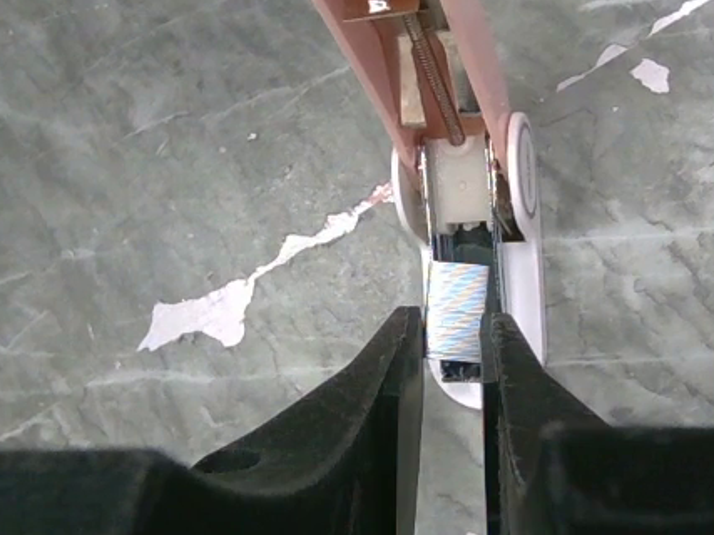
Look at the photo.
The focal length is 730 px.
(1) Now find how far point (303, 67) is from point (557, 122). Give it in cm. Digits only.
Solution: 6.7
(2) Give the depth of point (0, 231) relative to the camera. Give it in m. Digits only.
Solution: 0.230
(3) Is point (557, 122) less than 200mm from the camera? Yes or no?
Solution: Yes
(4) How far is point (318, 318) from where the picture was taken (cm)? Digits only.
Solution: 19.0
